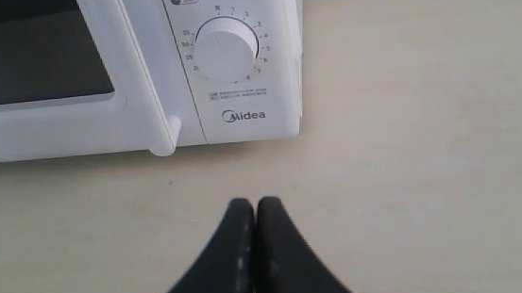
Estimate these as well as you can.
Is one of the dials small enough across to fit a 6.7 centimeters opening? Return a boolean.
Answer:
true
